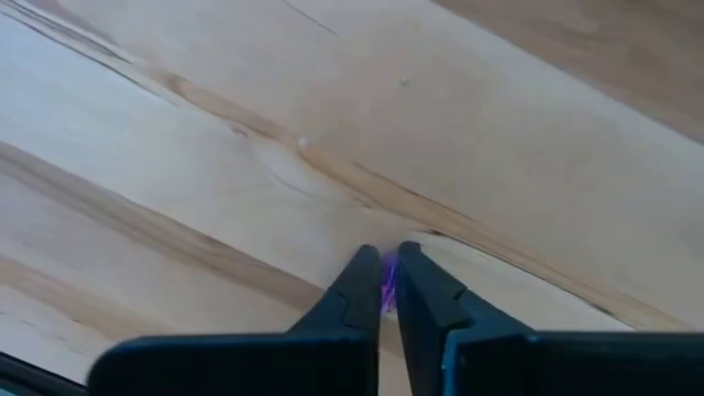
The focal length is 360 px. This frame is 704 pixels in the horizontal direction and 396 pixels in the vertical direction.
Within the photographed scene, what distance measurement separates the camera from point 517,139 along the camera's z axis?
0.09 meters

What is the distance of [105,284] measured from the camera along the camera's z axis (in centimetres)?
12.5

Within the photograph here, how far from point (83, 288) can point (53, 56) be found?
7.8 cm

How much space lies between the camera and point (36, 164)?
109mm

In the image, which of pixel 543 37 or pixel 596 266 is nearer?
pixel 543 37

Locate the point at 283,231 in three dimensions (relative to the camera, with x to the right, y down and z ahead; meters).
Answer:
(-0.023, 0.010, 0.110)

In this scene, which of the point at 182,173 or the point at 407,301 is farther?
the point at 182,173

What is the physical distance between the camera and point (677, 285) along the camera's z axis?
0.10m

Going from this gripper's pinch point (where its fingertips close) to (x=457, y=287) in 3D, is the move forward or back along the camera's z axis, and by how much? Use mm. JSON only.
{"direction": "back", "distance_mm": 33}

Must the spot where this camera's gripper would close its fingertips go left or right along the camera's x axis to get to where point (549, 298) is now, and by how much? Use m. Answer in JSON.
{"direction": "right", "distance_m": 0.049}

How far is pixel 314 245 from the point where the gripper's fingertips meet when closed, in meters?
0.03

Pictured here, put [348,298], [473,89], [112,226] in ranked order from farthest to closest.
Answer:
[112,226], [473,89], [348,298]

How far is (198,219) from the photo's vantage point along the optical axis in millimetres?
112

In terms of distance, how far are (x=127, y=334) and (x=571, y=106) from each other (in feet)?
0.54

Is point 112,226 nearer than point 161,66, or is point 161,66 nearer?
point 161,66

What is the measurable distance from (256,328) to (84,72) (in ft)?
0.31

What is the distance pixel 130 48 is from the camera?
9.4cm

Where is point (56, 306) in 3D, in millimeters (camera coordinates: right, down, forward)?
(-111, 40, 131)

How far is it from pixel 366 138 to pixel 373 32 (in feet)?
0.09

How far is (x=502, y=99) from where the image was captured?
0.09 meters

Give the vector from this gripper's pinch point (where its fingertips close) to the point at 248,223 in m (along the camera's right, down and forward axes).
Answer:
(-0.045, -0.011, 0.001)

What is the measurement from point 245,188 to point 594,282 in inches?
4.28

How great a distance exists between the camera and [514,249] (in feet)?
0.35

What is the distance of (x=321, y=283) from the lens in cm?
11.6

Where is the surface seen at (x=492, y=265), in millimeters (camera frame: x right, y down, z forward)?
(41, 20, 108)

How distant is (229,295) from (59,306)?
6.7 centimetres

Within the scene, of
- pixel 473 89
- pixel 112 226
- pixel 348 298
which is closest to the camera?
pixel 348 298
